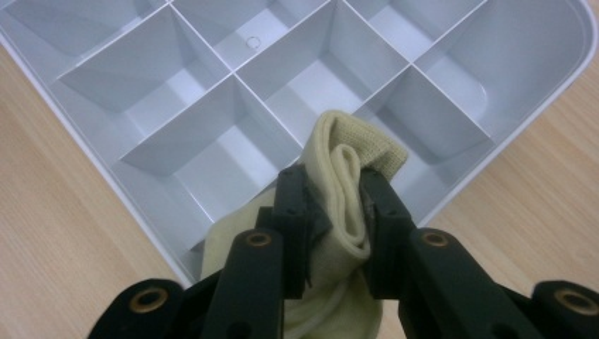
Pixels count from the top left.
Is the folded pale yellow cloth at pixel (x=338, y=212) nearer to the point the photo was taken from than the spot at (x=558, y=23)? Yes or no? Yes.
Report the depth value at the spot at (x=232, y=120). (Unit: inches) 8.4 in.
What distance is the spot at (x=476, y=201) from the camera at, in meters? 0.212 m.
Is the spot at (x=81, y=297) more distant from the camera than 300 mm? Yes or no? No.
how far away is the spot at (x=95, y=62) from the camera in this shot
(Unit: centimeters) 18.0 cm.
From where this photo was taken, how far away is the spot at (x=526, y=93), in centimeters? 19.6 cm.
